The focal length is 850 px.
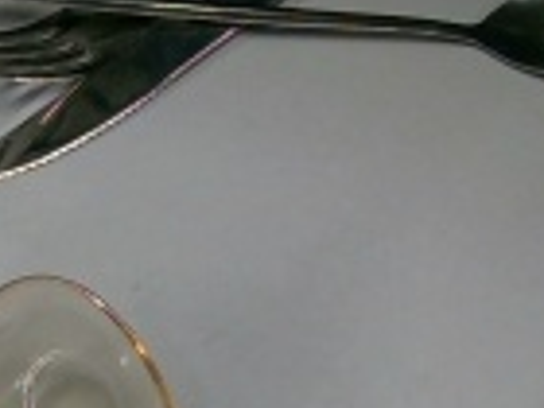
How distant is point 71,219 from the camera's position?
0.549ft

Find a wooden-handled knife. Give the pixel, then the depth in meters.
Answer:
(126, 99), 0.191 meters

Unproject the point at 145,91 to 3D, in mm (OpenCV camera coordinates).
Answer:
(-28, -25, 193)

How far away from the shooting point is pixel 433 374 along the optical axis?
14.7cm

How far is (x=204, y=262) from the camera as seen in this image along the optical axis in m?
0.162

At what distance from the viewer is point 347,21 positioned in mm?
214

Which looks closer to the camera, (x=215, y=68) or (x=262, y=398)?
(x=262, y=398)

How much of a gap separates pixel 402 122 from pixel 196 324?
7.3 centimetres

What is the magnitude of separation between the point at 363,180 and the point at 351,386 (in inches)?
2.03

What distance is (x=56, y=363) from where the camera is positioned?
0.143 m

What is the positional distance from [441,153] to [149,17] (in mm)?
78

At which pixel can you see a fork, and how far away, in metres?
[44, 40], 0.203 metres

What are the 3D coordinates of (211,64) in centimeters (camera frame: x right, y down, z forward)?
(-1.4, -3.3, 20.4)

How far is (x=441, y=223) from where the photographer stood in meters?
0.173

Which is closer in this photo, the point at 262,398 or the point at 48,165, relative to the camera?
the point at 262,398

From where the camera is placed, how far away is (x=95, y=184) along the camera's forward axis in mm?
174

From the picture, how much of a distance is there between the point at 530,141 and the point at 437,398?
2.95 inches

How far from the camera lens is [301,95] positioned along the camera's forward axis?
0.198m

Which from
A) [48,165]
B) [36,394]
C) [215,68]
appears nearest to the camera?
[36,394]
